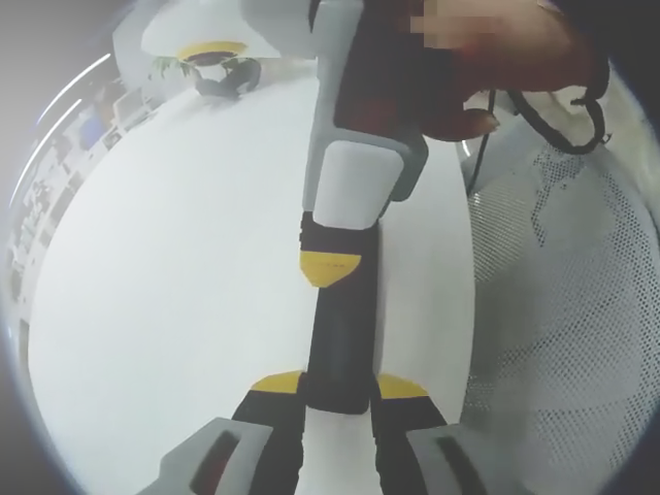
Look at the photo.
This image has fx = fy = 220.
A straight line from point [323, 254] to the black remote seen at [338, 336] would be 50 mm long.
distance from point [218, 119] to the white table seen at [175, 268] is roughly 328 mm
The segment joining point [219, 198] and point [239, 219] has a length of 46 mm.
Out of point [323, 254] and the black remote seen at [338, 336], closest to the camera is point [323, 254].
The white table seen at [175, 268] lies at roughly 159 mm from the camera.
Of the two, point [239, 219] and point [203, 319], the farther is point [239, 219].
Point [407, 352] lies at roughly 130 mm from the camera.
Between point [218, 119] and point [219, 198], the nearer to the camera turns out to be point [219, 198].
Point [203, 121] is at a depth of 305 mm.
